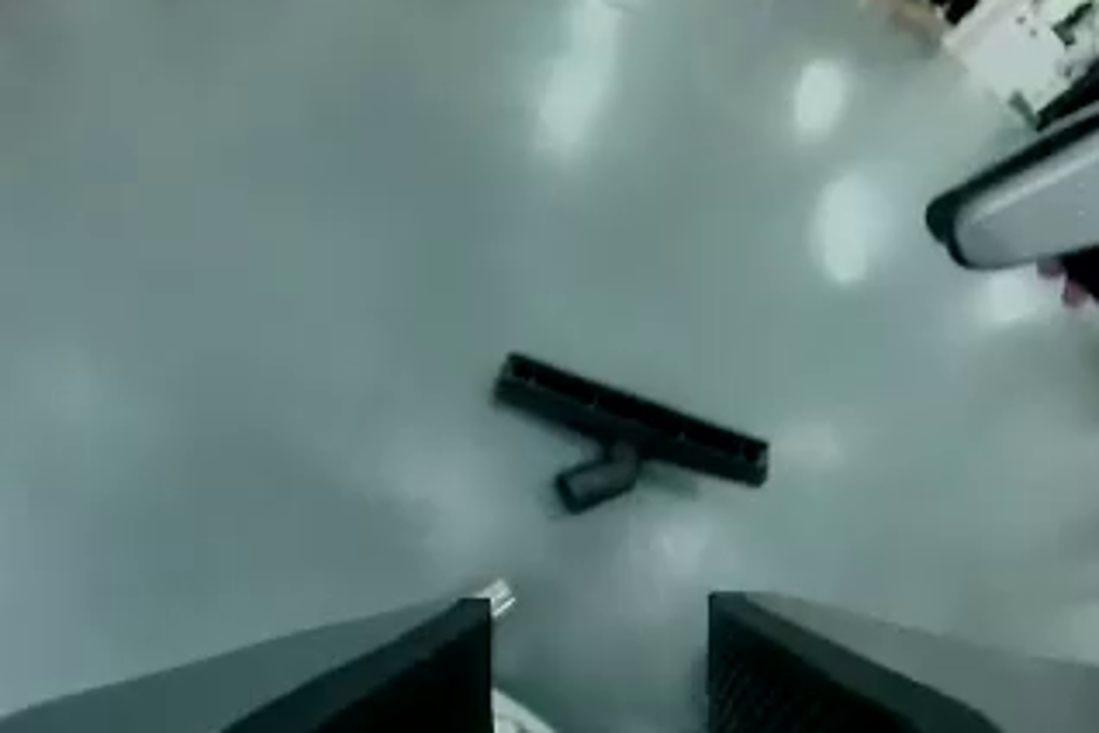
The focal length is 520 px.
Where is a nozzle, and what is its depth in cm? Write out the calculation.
Location: (634, 430)
Opposite edges: (604, 502), (641, 397)
Size in the image = sqrt((641 - 604)^2 + (502 - 397)^2) = 111 px
True size ≈ 10.1 cm
Depth = focal length * true size / size in the image = 520 * 10.1 / 111 = 47.3 cm
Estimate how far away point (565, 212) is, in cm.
59.0
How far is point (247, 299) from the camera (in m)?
0.412
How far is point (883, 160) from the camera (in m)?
0.964
